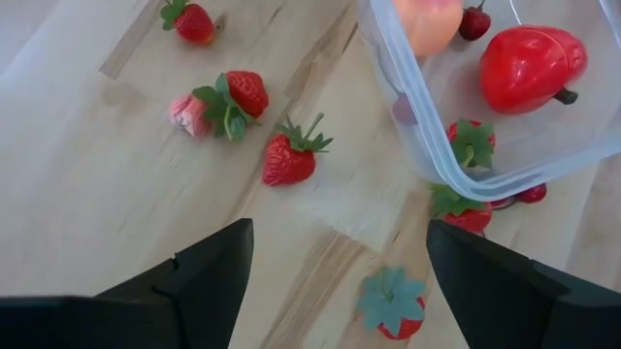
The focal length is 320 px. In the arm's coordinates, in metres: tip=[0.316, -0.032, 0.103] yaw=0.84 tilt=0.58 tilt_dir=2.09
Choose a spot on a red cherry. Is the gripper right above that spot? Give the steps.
Red cherry: pixel (536, 197)
Spot straight below the gripper: (298, 236)
Error right in the picture ~ 0.165 m
Error up in the picture ~ 0.027 m
Picture right, in the arm's axes = (cos(yaw), sin(yaw)) = (cos(0.84), sin(0.84)) = (0.667, 0.745)
Picture up, in the arm's axes = (-sin(yaw), cos(yaw)) = (-0.745, 0.667)
Move = error right * picture right + error up * picture up = 0.165 * (0.667, 0.745) + 0.027 * (-0.745, 0.667) = (0.090, 0.141) m
Goal = tip + move = (0.316, -0.032) + (0.090, 0.141) = (0.406, 0.109) m
Length of the move = sqrt(0.090**2 + 0.141**2) = 0.167 m
Lined up (within 0.02 m)? 0.167 >= 0.02, so no
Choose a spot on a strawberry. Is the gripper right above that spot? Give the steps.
Strawberry: pixel (292, 149)
Spot straight below the gripper: (298, 236)
Error right in the picture ~ -0.009 m
Error up in the picture ~ 0.051 m
Picture right, in the arm's axes = (cos(yaw), sin(yaw)) = (cos(0.84), sin(0.84)) = (0.667, 0.745)
Picture up, in the arm's axes = (-sin(yaw), cos(yaw)) = (-0.745, 0.667)
Move = error right * picture right + error up * picture up = -0.009 * (0.667, 0.745) + 0.051 * (-0.745, 0.667) = (-0.044, 0.027) m
Goal = tip + move = (0.316, -0.032) + (-0.044, 0.027) = (0.272, -0.005) m
Length of the move = sqrt((-0.044)**2 + 0.027**2) = 0.052 m
Lined up (within 0.02 m)? 0.052 >= 0.02, so no
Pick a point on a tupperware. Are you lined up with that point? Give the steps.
Tupperware: pixel (553, 140)
Spot straight below the gripper: (298, 236)
Error right in the picture ~ 0.205 m
Error up in the picture ~ 0.076 m
Picture right, in the arm's axes = (cos(yaw), sin(yaw)) = (cos(0.84), sin(0.84)) = (0.667, 0.745)
Picture up, in the arm's axes = (-sin(yaw), cos(yaw)) = (-0.745, 0.667)
Move = error right * picture right + error up * picture up = 0.205 * (0.667, 0.745) + 0.076 * (-0.745, 0.667) = (0.080, 0.203) m
Goal = tip + move = (0.316, -0.032) + (0.080, 0.203) = (0.396, 0.171) m
Length of the move = sqrt(0.080**2 + 0.203**2) = 0.218 m
Lined up (within 0.02 m)? 0.218 >= 0.02, so no
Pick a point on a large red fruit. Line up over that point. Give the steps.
Large red fruit: pixel (534, 58)
Spot straight below the gripper: (298, 236)
Error right in the picture ~ 0.141 m
Error up in the picture ~ 0.110 m
Picture right, in the arm's axes = (cos(yaw), sin(yaw)) = (cos(0.84), sin(0.84)) = (0.667, 0.745)
Picture up, in the arm's axes = (-sin(yaw), cos(yaw)) = (-0.745, 0.667)
Move = error right * picture right + error up * picture up = 0.141 * (0.667, 0.745) + 0.110 * (-0.745, 0.667) = (0.012, 0.178) m
Goal = tip + move = (0.316, -0.032) + (0.012, 0.178) = (0.328, 0.146) m
Length of the move = sqrt(0.012**2 + 0.178**2) = 0.178 m
Lined up before moving (within 0.02 m)? 0.178 >= 0.02, so no
